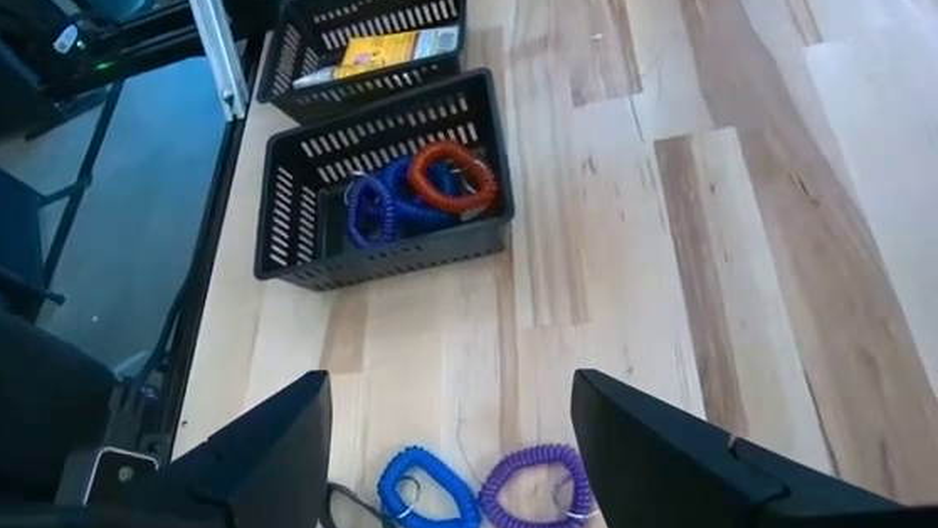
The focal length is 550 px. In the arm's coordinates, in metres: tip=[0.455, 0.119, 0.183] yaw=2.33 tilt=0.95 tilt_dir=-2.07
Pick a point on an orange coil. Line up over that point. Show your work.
Orange coil: at (446, 150)
Where the gripper would land: (586, 518)
Gap right in the image ≈ -0.050 m
Gap up in the image ≈ 0.220 m
Image right, in the arm's axes = (cos(yaw), sin(yaw)) = (cos(2.33), sin(2.33)) = (-0.688, 0.725)
Image up, in the arm's axes = (-sin(yaw), cos(yaw)) = (-0.725, -0.688)
Move = gap right × image right + gap up × image up = -0.050 × (-0.688, 0.725) + 0.220 × (-0.725, -0.688) = (-0.125, -0.188) m
Goal = tip + move = (0.455, 0.119) + (-0.125, -0.188) = (0.330, -0.069) m
Distance to move = √((-0.125)² + (-0.188)²) = 0.226 m
Lined up before the move (within 0.02 m)? 0.226 ≥ 0.02, so no
